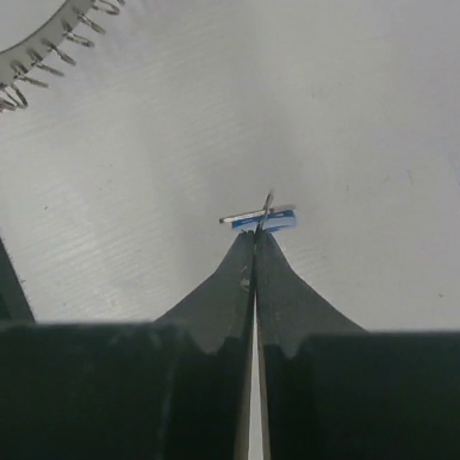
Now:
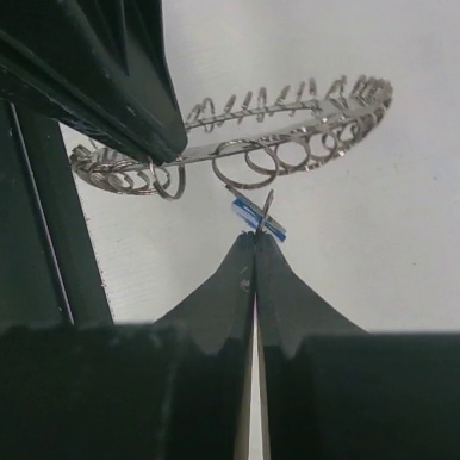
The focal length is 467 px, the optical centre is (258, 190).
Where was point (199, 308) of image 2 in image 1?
on the gripper
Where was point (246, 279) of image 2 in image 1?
on the gripper
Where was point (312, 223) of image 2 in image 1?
[307, 258]
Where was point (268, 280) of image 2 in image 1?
on the gripper
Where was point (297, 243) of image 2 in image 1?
hidden
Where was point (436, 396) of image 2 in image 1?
on the gripper
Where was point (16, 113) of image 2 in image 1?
out of view
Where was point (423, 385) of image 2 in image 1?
on the gripper
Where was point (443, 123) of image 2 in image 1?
out of view
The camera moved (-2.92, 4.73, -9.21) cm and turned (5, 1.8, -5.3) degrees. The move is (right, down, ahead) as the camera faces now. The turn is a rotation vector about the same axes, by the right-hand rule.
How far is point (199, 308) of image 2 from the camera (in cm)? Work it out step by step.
Same point in image 1: it moves with the camera, so can't triangulate
Estimated depth ≈ 8.8 cm
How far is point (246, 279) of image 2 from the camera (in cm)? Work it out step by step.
Same point in image 1: it moves with the camera, so can't triangulate
Estimated depth ≈ 10.4 cm
